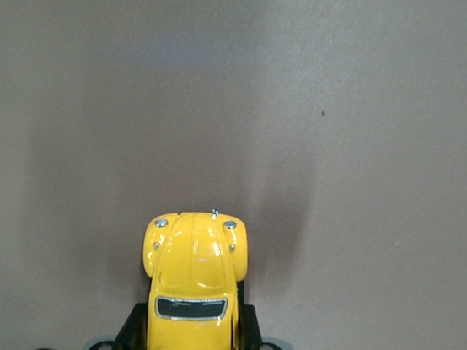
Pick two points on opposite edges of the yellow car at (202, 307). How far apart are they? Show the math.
Physical span ≈ 3.6 cm
Endpoints: (148, 307), (238, 307)
Apparent span = 238 - 148 = 90 px
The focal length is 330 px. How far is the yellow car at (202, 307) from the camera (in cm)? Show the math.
Depth = focal length * physical span / apparent span = 330 * 3.6 / 90 = 13.2 cm
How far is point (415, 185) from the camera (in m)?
0.157
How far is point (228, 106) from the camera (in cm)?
15.5
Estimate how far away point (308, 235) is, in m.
0.159
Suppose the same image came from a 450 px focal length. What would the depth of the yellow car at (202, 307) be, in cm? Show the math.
Depth = focal length * physical span / apparent span = 450 * 3.6 / 90 = 18.0 cm
